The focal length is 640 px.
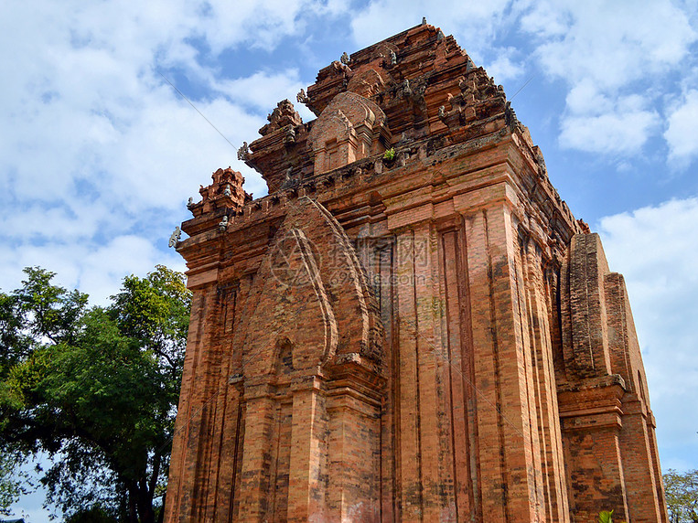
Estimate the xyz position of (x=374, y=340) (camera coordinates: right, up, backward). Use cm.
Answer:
(47, -144, -1171)

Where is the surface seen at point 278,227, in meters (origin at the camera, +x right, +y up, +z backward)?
(-1.63, 0.80, -14.94)

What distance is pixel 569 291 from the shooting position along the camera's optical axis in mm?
14050

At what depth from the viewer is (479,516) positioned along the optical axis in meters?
9.81

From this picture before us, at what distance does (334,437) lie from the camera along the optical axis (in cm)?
1074

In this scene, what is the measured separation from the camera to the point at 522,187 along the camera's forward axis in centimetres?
1277

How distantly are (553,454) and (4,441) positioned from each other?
67.0 feet

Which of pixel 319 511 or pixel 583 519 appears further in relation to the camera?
pixel 583 519

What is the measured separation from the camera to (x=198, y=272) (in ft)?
52.9

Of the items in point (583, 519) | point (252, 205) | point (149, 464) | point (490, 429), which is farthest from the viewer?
point (149, 464)

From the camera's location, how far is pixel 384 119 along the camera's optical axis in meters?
17.3

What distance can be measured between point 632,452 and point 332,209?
8.02 metres

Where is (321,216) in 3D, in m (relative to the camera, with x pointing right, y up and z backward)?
(-0.56, 0.92, -13.08)

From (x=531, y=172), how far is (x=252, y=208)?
6677 mm

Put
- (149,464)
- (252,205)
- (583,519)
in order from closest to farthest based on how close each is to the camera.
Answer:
1. (583,519)
2. (252,205)
3. (149,464)

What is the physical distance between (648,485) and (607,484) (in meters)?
1.31

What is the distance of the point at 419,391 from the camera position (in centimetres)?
1118

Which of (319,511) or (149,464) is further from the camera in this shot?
(149,464)

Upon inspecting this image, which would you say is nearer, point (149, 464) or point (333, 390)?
point (333, 390)

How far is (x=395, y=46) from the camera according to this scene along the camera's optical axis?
19969mm

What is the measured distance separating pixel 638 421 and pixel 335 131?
9.93m

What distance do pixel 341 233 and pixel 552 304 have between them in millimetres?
4997

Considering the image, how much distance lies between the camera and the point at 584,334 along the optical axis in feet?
43.2
